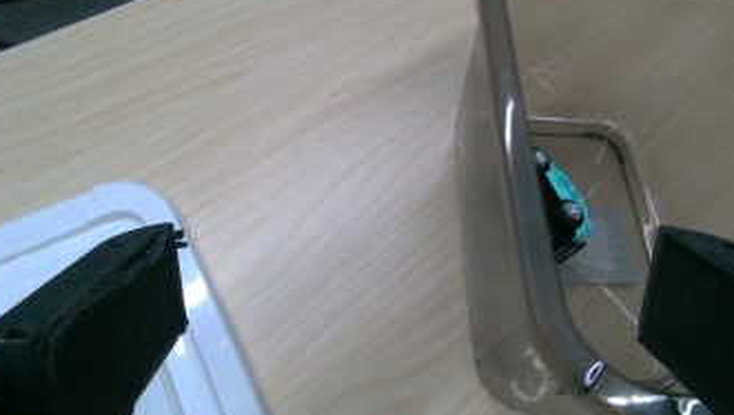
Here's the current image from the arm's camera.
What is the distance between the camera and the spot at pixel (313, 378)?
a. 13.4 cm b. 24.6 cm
b
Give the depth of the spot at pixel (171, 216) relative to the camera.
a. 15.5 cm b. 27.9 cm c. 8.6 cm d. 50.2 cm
b
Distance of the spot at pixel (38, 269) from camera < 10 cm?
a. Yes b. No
b
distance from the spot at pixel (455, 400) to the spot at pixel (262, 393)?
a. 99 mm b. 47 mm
a
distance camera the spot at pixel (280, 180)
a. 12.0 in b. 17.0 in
a
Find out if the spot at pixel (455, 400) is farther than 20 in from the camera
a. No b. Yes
a
